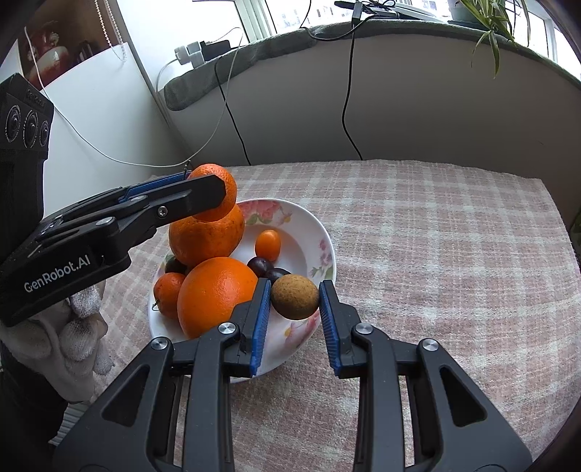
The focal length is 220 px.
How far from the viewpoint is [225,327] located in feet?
0.255

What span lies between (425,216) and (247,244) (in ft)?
0.596

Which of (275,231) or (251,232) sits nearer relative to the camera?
(275,231)

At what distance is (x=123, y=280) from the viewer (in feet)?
0.836

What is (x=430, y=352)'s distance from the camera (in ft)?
0.191

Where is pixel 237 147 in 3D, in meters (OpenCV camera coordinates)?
(-0.125, -0.188, 0.476)

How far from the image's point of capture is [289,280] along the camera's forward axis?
11.3 centimetres

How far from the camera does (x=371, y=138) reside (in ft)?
1.173

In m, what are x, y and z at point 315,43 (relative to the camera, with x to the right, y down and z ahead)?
(0.036, -0.298, 0.264)

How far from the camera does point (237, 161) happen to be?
0.509 m

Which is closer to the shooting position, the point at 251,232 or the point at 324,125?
the point at 251,232

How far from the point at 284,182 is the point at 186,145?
0.425 meters

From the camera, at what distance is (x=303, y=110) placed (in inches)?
14.25

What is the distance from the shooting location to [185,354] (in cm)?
6.5

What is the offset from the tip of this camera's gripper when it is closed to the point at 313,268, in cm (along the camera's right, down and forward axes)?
(1.5, -0.7, 3.9)

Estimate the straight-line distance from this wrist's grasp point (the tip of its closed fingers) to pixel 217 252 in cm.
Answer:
7.3

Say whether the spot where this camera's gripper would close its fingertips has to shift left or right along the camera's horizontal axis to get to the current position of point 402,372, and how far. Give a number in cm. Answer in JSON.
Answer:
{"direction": "right", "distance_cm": 3.9}

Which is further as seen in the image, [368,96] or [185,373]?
[368,96]

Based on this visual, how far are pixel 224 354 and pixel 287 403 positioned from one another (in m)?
0.095

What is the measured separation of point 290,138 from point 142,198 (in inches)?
14.87

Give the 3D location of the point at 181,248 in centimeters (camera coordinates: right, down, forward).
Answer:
(-8.9, 1.5, 16.4)

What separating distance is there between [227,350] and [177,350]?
2.0 centimetres

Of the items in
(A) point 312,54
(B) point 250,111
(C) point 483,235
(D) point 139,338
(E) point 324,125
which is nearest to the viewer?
(C) point 483,235

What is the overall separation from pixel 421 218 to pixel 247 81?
1.237 feet

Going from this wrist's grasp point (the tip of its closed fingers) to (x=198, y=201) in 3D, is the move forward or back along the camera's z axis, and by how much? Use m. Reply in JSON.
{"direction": "back", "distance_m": 0.020}

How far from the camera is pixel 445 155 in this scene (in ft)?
1.050

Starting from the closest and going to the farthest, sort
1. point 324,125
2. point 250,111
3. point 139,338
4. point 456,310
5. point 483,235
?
point 456,310 < point 483,235 < point 139,338 < point 324,125 < point 250,111
